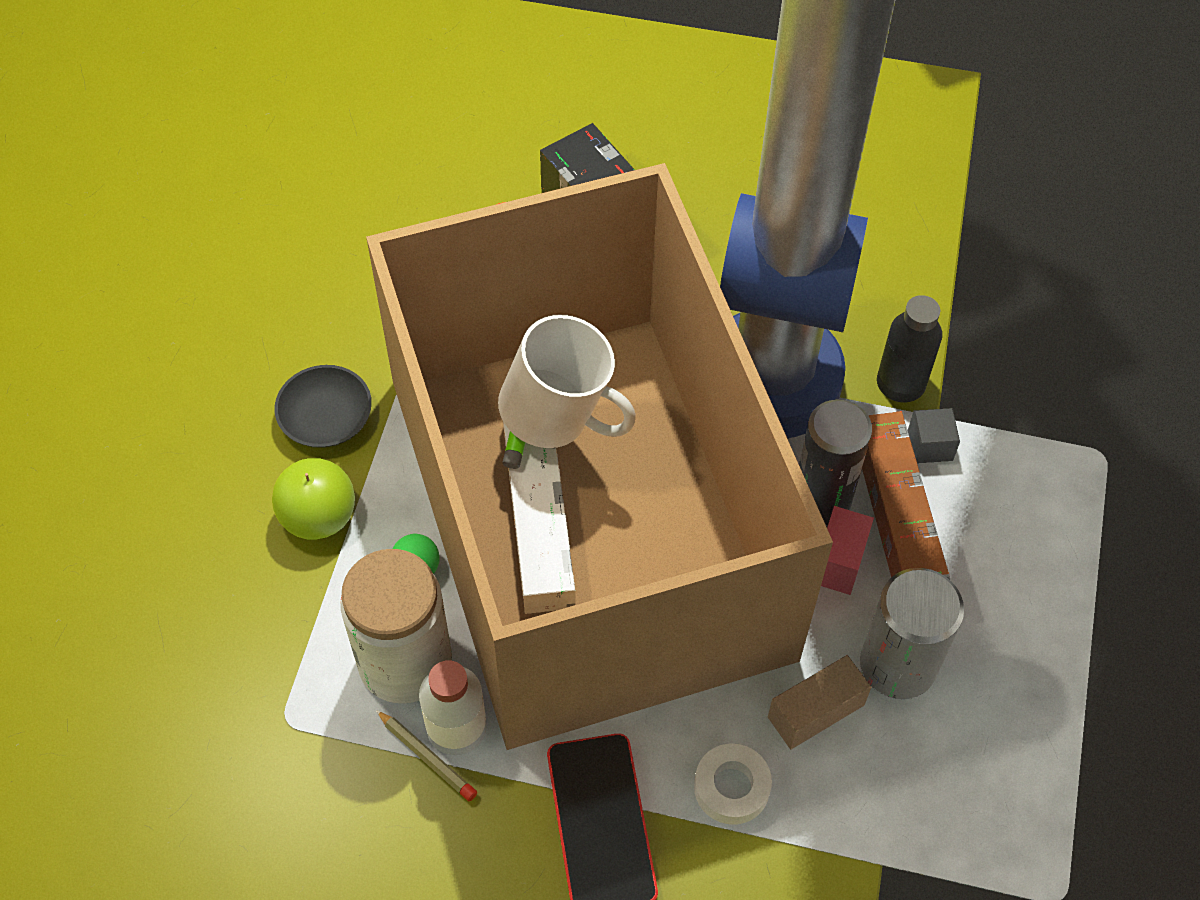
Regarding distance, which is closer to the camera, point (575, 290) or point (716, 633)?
point (716, 633)

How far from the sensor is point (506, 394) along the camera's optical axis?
1.424m

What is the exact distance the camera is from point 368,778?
1360mm

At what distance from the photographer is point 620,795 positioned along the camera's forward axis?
1.344 m

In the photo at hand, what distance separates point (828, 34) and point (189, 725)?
758 millimetres

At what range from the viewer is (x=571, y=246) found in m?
1.451

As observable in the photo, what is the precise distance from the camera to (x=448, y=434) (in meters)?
1.524

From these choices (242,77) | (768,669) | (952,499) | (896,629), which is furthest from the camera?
(242,77)

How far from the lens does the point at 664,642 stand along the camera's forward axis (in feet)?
4.214

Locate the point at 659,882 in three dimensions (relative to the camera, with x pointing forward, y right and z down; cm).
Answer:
(131.8, 4.7, 34.3)

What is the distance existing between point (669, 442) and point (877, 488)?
7.64 inches

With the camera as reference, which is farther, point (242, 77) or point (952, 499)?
point (242, 77)

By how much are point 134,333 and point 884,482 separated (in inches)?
28.29

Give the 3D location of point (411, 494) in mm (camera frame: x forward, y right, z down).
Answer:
(1495, -170, 40)

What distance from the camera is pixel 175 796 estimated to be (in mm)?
1351

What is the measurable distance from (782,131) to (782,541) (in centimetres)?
32.6

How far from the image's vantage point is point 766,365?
4.829ft
